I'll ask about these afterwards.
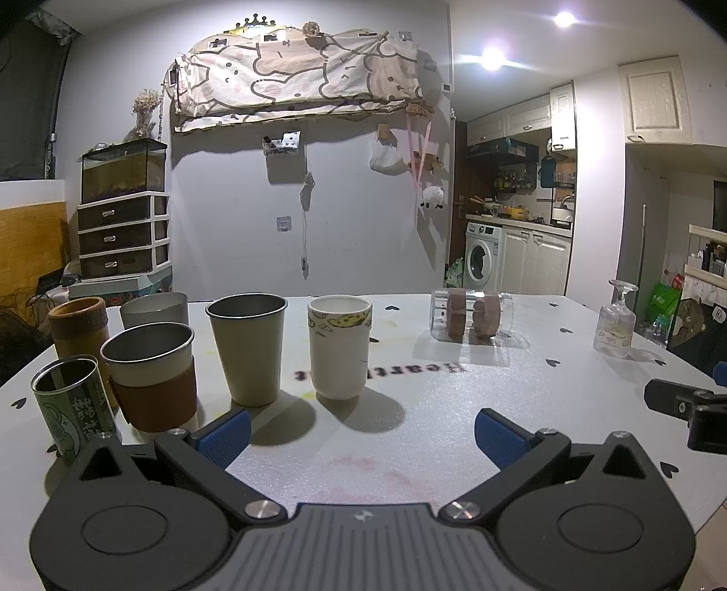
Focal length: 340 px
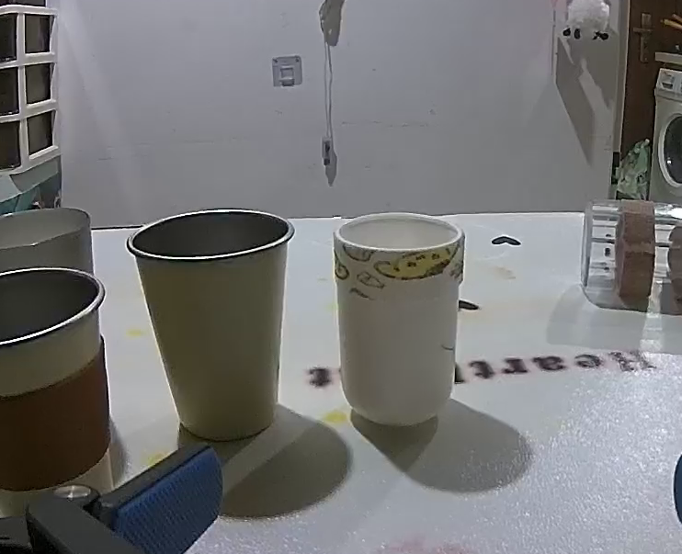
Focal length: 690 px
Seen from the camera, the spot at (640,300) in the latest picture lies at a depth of 19.1 inches.
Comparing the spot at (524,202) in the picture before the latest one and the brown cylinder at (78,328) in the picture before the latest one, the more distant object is the spot at (524,202) in the picture before the latest one.
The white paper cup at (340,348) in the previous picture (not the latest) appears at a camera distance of 12.4 inches.
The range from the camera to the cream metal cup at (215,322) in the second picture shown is 12.1 inches.
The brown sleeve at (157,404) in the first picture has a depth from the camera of 8.4 inches.
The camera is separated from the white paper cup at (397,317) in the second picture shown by 12.3 inches.
